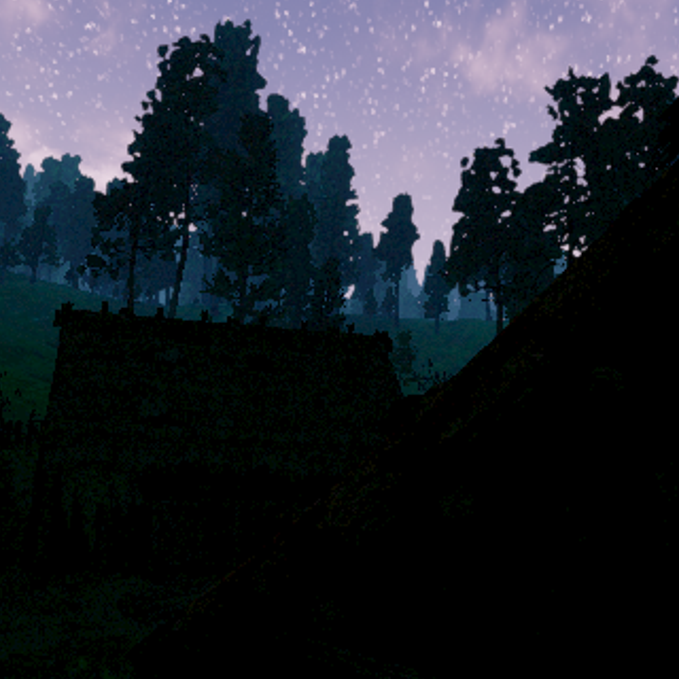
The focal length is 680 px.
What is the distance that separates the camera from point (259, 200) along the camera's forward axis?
2966 inches

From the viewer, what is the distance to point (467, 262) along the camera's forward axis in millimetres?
73598

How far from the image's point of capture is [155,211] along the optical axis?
71906mm

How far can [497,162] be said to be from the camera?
2927 inches

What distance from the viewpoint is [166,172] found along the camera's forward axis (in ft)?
233

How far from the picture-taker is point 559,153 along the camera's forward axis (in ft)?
229

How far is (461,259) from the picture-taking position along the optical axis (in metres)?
73.4

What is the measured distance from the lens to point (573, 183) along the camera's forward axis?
2837 inches

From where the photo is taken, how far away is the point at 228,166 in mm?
76764
